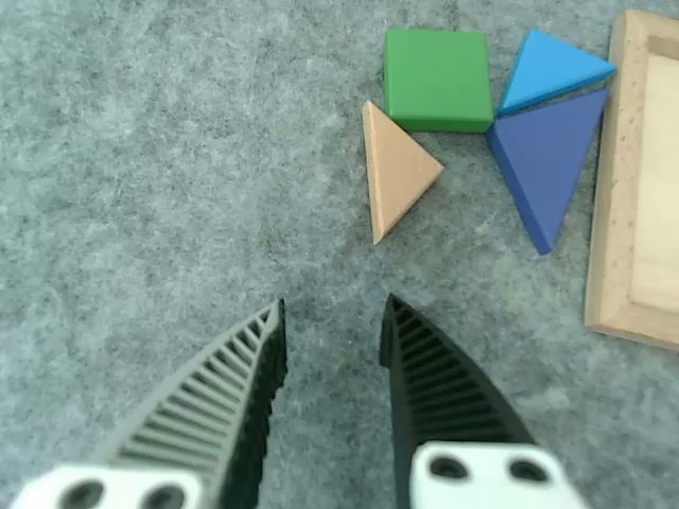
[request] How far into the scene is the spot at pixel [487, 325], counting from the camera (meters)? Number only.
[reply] 0.154
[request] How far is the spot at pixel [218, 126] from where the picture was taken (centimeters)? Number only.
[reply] 16.0
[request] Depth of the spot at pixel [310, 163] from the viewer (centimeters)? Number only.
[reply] 16.0
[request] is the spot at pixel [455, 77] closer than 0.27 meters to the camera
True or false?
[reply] true
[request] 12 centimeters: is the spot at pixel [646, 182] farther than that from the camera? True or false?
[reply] true
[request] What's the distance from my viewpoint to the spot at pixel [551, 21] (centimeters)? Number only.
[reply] 18.5
